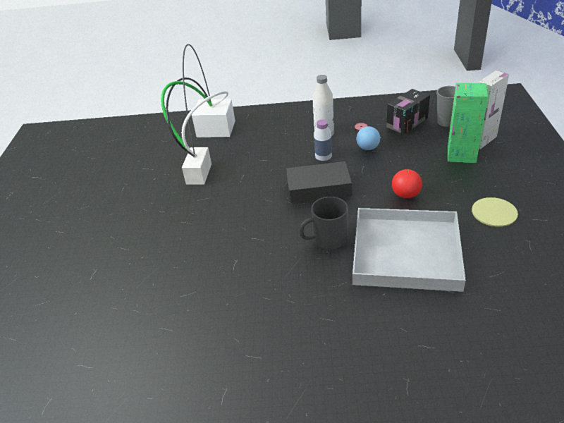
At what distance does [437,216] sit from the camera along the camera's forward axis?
1.269m

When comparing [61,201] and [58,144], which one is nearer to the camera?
[61,201]

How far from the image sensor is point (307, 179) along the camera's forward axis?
1386 mm

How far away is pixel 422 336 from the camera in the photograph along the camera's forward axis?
3.414 feet

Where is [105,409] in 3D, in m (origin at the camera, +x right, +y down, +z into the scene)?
(-0.322, 0.362, 0.980)

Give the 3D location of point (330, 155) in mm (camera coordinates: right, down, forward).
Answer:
(139, -159, 1521)

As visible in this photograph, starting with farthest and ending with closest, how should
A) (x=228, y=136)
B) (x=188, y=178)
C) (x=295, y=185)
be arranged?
(x=228, y=136) > (x=188, y=178) > (x=295, y=185)

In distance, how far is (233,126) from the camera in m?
1.696

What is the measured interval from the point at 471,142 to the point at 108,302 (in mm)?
985

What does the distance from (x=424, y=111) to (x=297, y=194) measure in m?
0.519

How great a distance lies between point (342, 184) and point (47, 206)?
31.65 inches

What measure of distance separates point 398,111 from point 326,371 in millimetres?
847

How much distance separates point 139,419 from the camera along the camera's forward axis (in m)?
0.960

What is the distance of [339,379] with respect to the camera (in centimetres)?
98.5

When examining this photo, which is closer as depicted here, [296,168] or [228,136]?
[296,168]

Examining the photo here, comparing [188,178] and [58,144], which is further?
[58,144]

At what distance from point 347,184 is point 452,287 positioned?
0.384m

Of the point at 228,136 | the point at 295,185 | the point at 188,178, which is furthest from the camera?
the point at 228,136

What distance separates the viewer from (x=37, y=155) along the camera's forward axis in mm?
1675

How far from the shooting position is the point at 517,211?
4.207 ft

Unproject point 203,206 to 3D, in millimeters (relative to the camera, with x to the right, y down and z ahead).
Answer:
(-206, -12, 1407)

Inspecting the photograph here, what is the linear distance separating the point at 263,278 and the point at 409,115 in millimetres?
694

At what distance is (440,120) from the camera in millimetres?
1593
